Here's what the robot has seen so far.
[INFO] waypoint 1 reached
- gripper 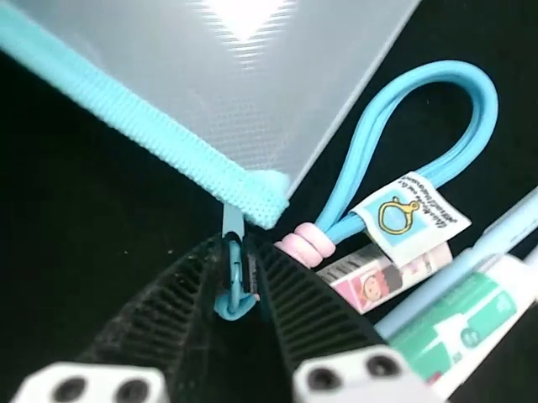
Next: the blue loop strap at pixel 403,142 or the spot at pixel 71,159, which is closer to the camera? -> The spot at pixel 71,159.
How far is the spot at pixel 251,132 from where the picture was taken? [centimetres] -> Around 13.9cm.
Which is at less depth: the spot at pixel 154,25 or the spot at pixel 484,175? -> The spot at pixel 154,25.
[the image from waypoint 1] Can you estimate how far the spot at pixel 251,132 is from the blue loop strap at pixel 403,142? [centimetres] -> Around 6.2cm.
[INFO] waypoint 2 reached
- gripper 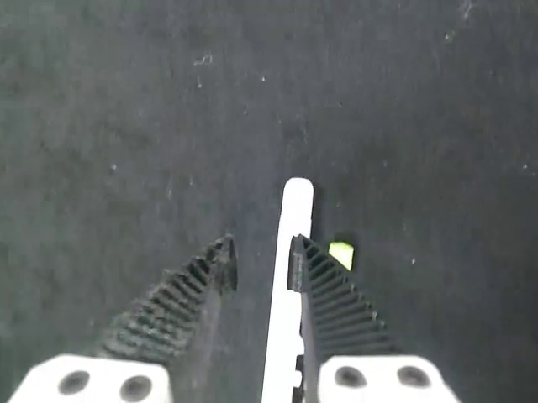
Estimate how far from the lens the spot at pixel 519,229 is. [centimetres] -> Around 14.7cm.
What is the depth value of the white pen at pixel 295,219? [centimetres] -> Around 15.0cm.
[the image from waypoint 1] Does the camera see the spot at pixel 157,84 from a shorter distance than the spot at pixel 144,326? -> No.
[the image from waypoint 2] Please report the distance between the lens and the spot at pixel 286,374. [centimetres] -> Around 15.3cm.
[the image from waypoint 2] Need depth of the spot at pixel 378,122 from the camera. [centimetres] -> Around 14.6cm.
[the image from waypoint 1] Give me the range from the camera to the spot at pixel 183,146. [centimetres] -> Around 11.3cm.
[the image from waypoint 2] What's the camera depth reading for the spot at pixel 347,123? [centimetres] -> Around 14.7cm.
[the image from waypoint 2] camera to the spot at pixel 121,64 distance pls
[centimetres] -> Around 15.1cm.
